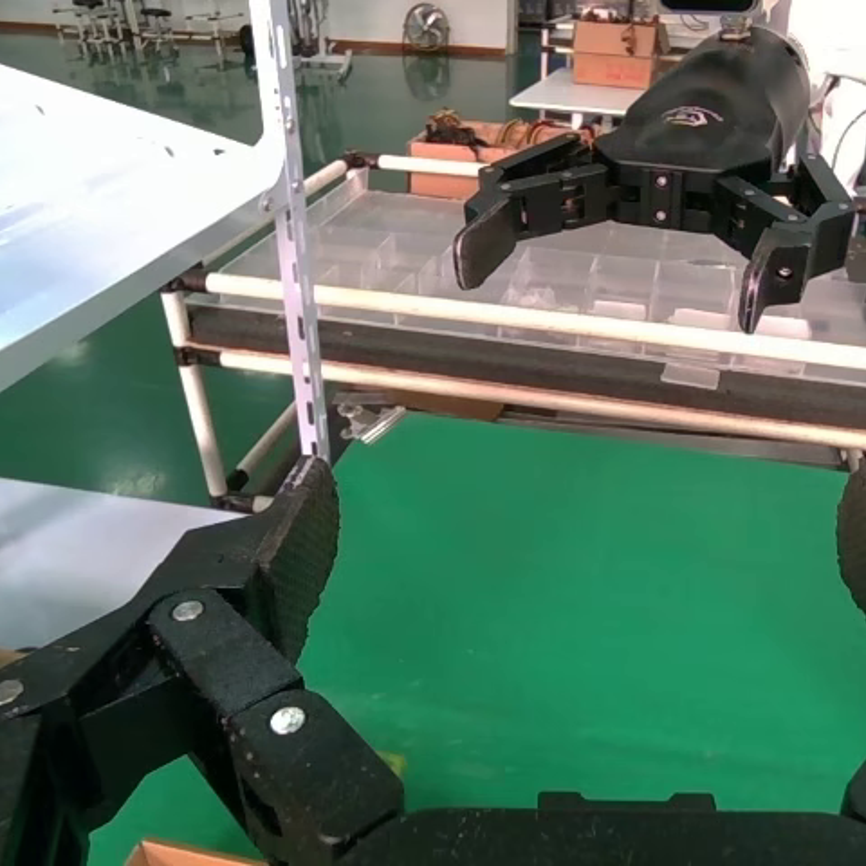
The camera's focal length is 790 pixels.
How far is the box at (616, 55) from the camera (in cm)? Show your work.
Actual size ≈ 37.3 cm
Endpoints: (574, 55), (661, 55)
Size in the image = 661 - 574 = 87 px
Distance = focal length × actual size / size in the image = 790 × 37.3 / 87 = 338.7 cm
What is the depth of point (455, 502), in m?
0.725
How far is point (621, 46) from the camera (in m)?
3.301
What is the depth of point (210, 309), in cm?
108.9
